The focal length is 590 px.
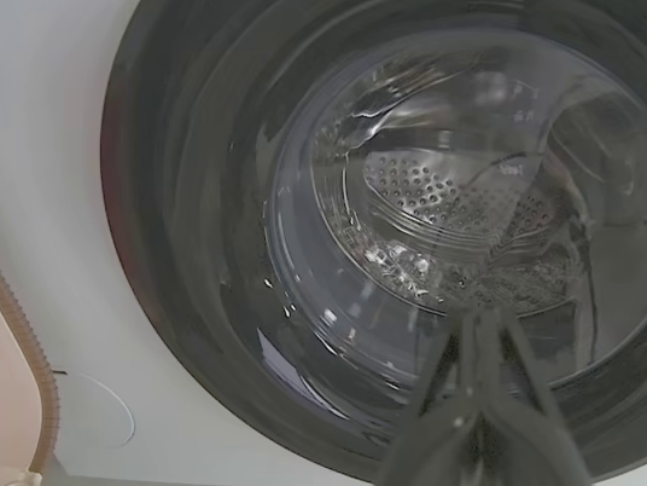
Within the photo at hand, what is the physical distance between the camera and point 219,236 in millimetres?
495

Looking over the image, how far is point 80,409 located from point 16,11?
0.395 m

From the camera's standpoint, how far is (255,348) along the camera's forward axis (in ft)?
1.751

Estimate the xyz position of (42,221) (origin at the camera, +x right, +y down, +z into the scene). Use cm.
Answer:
(-22.5, -1.6, 56.7)

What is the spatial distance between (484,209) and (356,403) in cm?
21.0

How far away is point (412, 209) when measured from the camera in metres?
0.502

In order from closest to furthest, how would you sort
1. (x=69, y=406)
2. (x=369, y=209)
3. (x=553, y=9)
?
(x=553, y=9)
(x=369, y=209)
(x=69, y=406)

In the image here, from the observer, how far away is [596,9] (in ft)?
1.141

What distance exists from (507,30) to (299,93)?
0.151 metres

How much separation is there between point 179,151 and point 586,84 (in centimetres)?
28.9

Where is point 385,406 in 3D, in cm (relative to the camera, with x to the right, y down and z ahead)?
(5.4, 14.8, 53.9)

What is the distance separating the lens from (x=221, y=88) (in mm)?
439

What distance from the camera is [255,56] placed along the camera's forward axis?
1.396 feet

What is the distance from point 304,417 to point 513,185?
0.278 metres

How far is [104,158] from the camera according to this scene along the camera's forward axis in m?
0.477

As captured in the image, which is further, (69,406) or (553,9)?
(69,406)

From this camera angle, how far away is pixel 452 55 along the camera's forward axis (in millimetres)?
415

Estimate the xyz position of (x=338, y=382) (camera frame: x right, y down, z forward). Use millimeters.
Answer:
(13, 125, 544)

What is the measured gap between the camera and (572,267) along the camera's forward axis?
468 millimetres

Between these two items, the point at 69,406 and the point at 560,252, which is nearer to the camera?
the point at 560,252

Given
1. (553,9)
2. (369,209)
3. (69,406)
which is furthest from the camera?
(69,406)

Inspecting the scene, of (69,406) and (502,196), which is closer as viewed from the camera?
(502,196)

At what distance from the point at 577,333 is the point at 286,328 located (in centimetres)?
25.2
